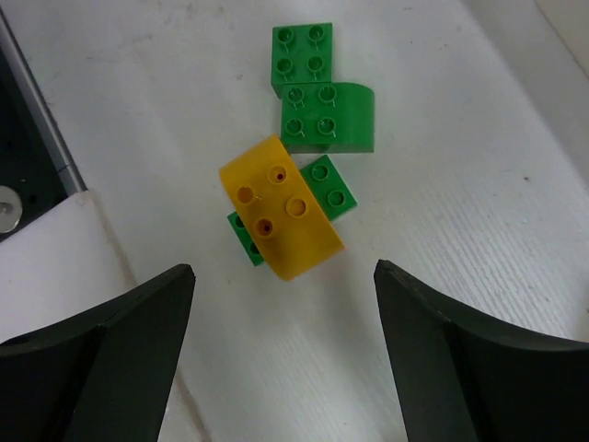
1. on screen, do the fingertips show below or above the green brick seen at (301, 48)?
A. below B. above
A
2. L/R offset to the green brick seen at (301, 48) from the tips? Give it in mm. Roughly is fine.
8 millimetres to the right
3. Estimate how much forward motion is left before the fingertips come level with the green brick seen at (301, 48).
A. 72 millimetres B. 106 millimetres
B
